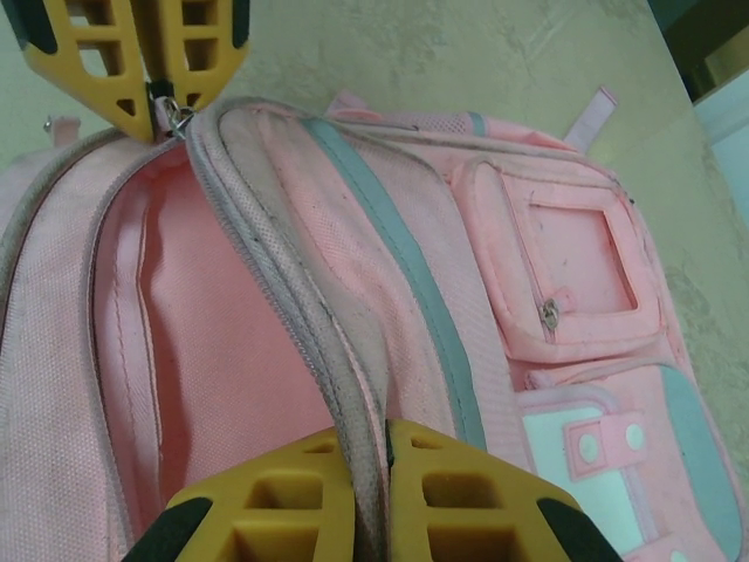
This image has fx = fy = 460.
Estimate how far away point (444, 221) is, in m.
0.204
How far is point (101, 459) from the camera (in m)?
0.115
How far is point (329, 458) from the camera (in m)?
0.075
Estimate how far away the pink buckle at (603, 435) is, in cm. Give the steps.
Actual size: about 2.4 cm
Endpoints: (600, 416), (611, 469)
Size in the image = sqrt((611 - 600)^2 + (469 - 416)^2) = 54 px
Distance from the camera = focal length * actual size / size in the image = 460 * 2.4 / 54 = 20.4 cm
